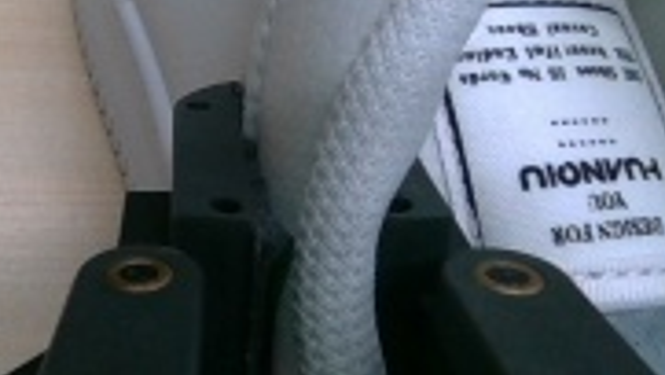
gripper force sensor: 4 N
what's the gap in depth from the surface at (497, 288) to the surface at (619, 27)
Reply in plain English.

The surface at (619, 27) is 4.9cm farther back.

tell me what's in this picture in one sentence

a black gripper is around a pale woven strip that looks like a lace, with a white printed label on the right and a light wood-coloured surface on the left.

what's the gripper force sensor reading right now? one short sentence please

the gripper force sensor reads 4 N.

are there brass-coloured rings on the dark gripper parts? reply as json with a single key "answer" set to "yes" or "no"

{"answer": "yes"}

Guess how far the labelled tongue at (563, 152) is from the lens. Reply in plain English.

I'd say 11.1cm.

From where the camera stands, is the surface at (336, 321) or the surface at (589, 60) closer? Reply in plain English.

The surface at (336, 321) is nearer the lens.

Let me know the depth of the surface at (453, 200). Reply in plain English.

It's roughly 10.5cm from the lens.

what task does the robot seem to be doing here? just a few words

handling a shoelace

